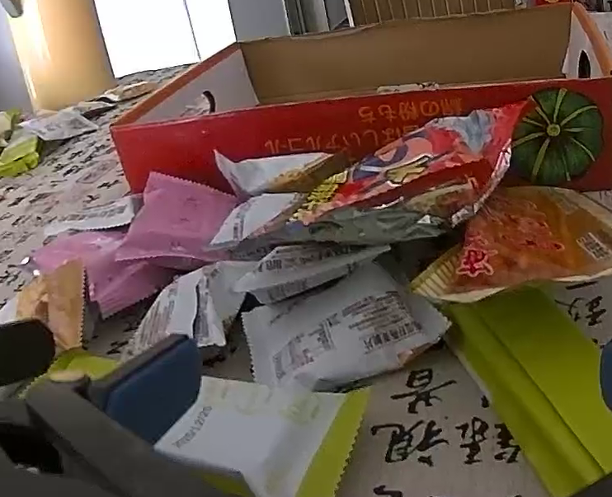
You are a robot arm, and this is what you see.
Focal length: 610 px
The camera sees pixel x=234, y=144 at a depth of 0.374 m.
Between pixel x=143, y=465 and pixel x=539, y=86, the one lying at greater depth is pixel x=539, y=86.
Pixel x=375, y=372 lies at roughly 0.237 m from the camera.
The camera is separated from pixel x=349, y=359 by 0.235 m.
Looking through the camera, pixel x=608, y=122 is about 0.298 m away.
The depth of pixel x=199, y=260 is 0.311 m.
